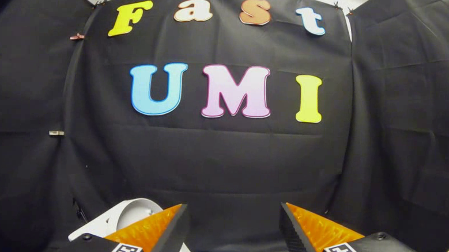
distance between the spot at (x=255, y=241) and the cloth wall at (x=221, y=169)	0.61 m
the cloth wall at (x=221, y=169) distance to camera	0.93 m
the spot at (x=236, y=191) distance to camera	0.94 m
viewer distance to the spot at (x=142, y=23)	0.97 m
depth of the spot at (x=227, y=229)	0.95 m
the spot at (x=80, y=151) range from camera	0.92 m
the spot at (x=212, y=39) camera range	0.97 m
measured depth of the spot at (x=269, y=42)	0.98 m
